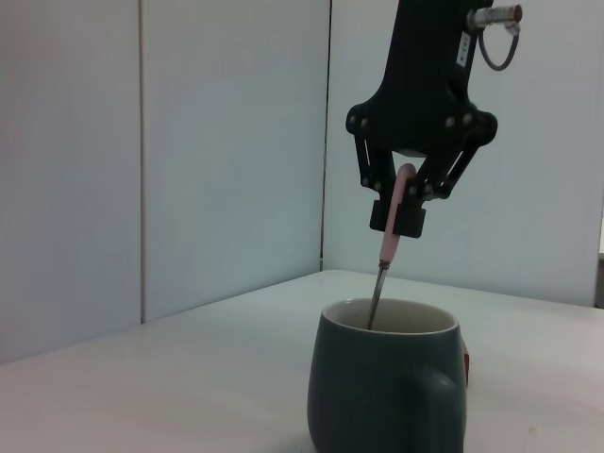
How far is the surface at x=295, y=270 from where the picture was taken (centimeters)? -> 88.5
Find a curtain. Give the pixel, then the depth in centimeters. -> Not found.
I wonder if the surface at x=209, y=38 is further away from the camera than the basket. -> Not visible.
The surface at x=288, y=52: more than 50 centimeters from the lens or not? -> Yes.
Estimate the real-world distance between the surface at x=563, y=70 and the grey cup at pixel x=386, y=395. I need it in centimeters. -> 63.1
